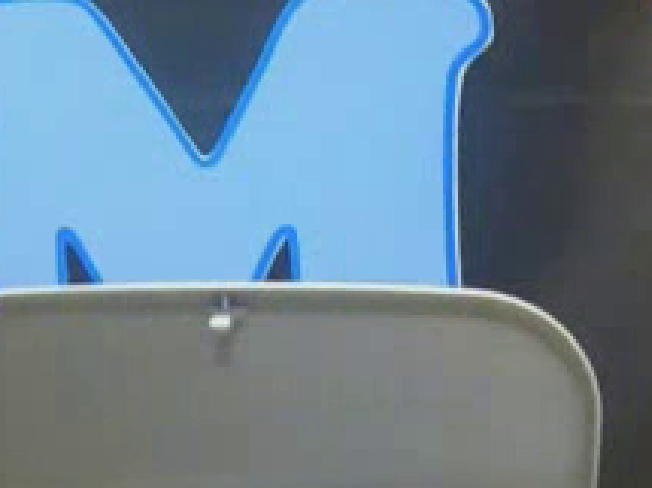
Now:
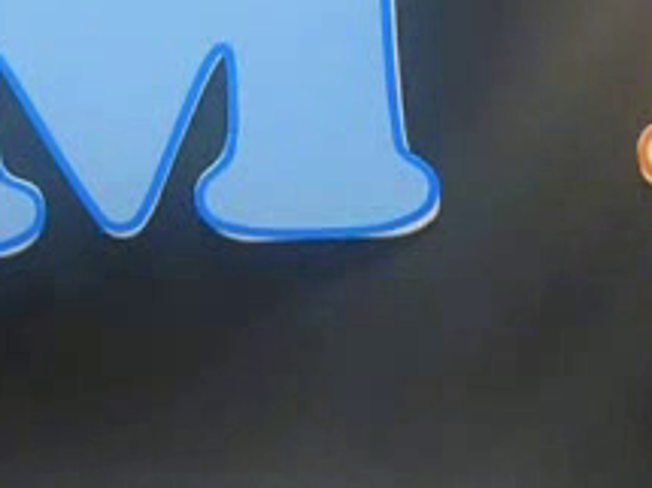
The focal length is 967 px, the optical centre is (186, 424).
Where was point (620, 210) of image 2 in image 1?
out of view
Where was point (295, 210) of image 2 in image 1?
hidden
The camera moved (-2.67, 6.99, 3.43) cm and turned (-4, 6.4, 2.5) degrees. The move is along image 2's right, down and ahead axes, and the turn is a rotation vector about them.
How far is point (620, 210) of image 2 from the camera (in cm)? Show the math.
In image 1: out of view, so can't triangulate
Depth by eye ≈ 51.5 cm
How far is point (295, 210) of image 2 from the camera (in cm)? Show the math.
In image 1: hidden, so can't triangulate
Depth by eye ≈ 51.4 cm
